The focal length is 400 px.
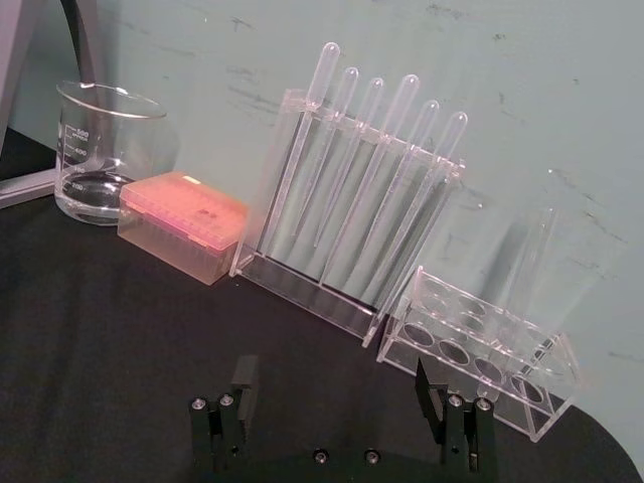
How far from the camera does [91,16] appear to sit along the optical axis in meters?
0.363

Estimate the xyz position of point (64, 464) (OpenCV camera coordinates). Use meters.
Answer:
(-0.134, 0.118, 0.207)

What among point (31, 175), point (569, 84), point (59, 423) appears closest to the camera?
point (59, 423)

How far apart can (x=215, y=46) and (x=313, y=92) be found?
0.113 metres

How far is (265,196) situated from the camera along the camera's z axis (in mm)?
409

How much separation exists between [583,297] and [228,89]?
0.400 m

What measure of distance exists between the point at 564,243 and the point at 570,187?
0.168 ft

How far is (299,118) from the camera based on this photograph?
0.378 meters

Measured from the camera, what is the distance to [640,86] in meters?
0.301

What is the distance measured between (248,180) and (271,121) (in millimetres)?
70

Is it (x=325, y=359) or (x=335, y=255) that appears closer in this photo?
(x=325, y=359)

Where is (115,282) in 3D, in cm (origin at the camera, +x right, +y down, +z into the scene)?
(-17.3, 3.4, 33.4)

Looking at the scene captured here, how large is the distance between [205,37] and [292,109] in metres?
0.127

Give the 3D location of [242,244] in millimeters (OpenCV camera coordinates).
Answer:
(-75, 2, 384)

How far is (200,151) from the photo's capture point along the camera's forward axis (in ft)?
1.434

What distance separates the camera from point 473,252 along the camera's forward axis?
385 mm

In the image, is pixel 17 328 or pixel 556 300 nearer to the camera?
pixel 17 328

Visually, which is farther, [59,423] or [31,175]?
[31,175]

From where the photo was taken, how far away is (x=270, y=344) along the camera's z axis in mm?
333

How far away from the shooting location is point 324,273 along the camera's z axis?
17.11 inches

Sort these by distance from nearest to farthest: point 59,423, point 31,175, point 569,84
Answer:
point 59,423
point 569,84
point 31,175

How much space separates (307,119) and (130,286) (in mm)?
216

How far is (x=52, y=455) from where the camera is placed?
0.209 metres
